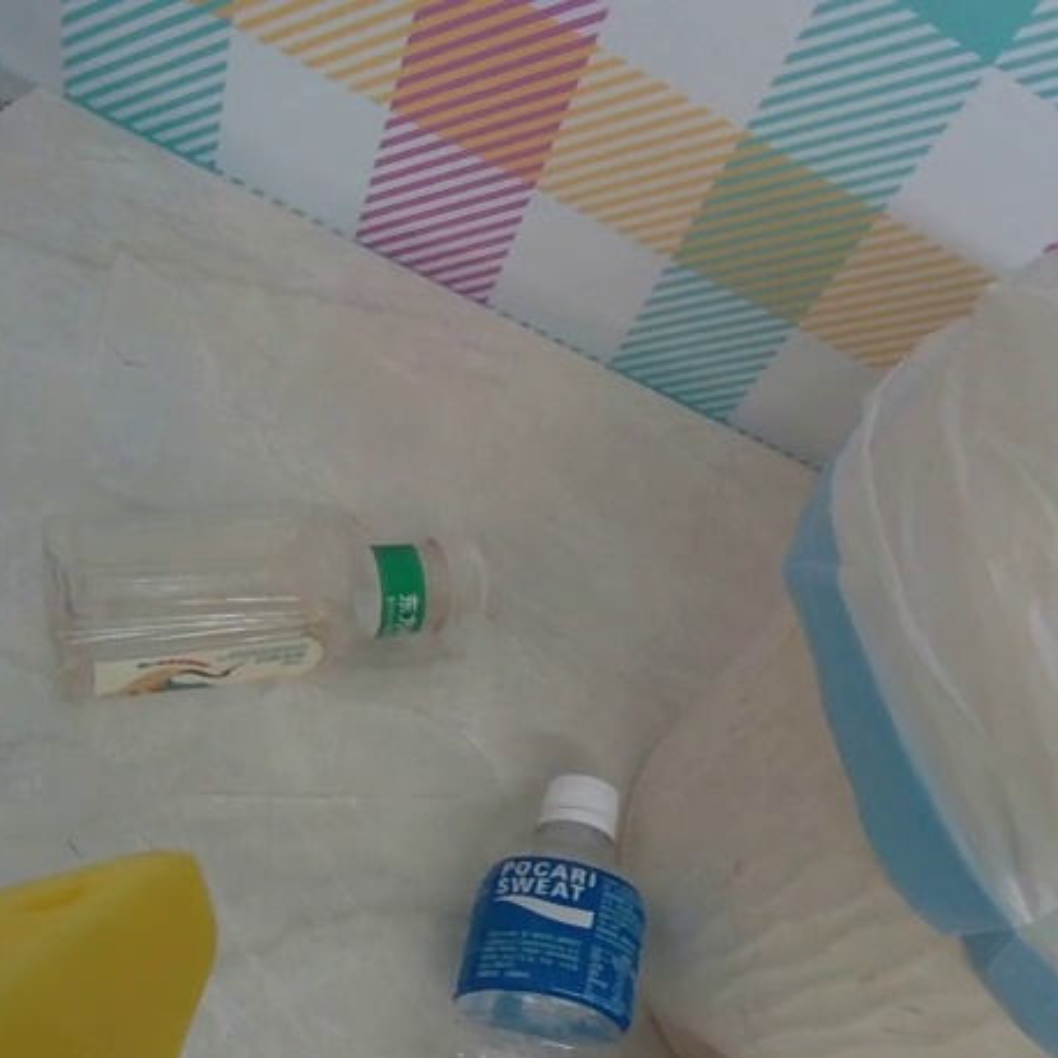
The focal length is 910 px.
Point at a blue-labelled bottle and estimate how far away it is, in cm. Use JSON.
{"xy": [544, 994], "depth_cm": 29.5}
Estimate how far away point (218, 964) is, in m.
0.31
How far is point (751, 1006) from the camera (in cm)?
30.4
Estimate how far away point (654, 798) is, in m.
0.38
